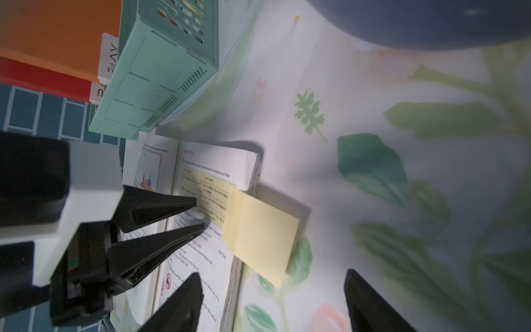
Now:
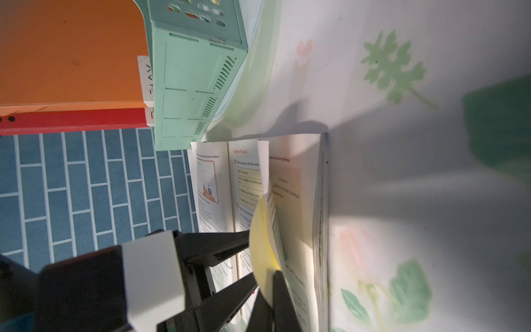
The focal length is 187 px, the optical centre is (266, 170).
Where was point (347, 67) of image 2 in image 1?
[286, 105]
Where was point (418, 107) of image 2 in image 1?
[319, 139]
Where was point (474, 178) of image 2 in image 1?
[338, 183]
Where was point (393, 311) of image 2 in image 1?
[290, 277]
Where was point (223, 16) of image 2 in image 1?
[202, 35]
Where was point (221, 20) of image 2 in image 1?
[200, 37]
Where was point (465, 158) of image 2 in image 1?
[336, 172]
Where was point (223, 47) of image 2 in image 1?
[197, 59]
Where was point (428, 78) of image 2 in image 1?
[325, 124]
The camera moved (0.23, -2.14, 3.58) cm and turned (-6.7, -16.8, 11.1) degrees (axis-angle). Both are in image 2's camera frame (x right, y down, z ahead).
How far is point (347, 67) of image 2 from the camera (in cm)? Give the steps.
Same point in image 1: (286, 105)
Lens distortion: small, but non-square pixels can throw off triangulation
Depth by eye ≈ 11.3 cm
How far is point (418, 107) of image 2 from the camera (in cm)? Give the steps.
Same point in image 1: (319, 139)
Lens distortion: small
Without the rotation = (319, 139) rotated by (6.7, 16.8, -11.1) degrees = (377, 93)
Disparity in x = 377 − 418 = -41 px
Pixels from centre = 377 − 266 = 111 px
Depth = (focal length × move right − pixels from centre × move ahead) ÷ disparity = (187 × 0.23 − 111 × 3.58) ÷ (-41) = (43.01 − 397.38) ÷ (-41) = -354.37 ÷ (-41) = 8.6 cm
